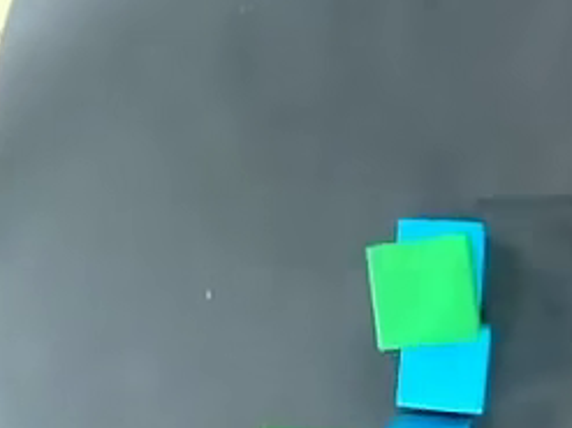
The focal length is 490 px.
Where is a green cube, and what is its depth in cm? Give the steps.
Position in the image: (422, 283)
Edges: (418, 241), (431, 342)
Apparent size = √((431 - 418)² + (342 - 241)²) = 102 px
True size ≈ 2.8 cm
Distance = focal length × true size / apparent size = 490 × 2.8 / 102 = 13.5 cm
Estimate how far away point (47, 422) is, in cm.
26.5
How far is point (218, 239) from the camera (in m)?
0.223
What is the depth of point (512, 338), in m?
0.179
